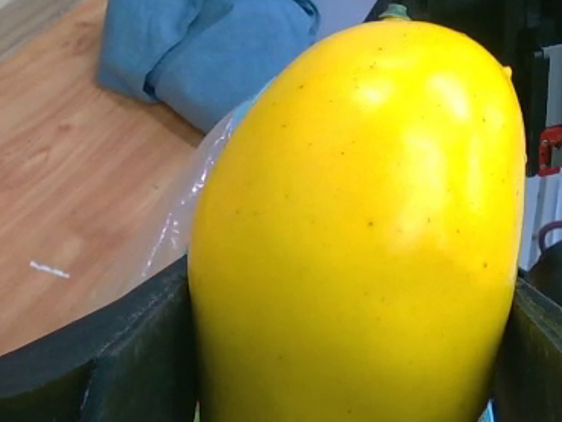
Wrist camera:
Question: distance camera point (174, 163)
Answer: about 511mm

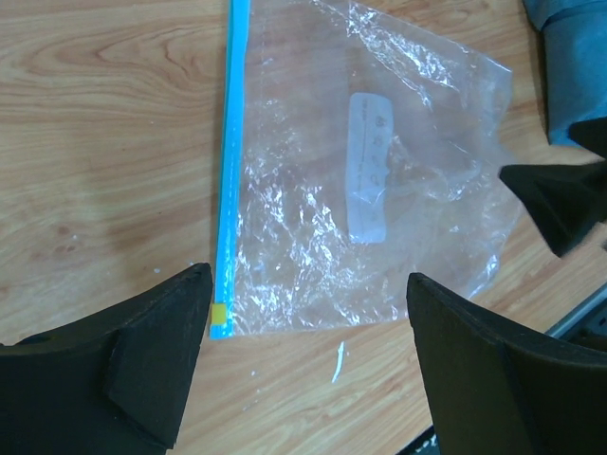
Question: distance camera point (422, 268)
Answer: about 342mm

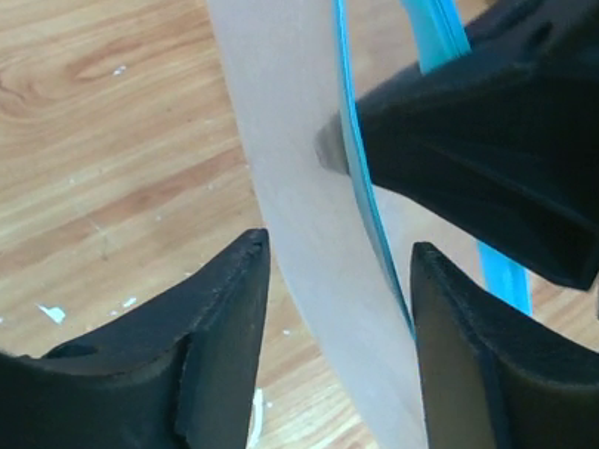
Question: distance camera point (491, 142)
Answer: about 126mm

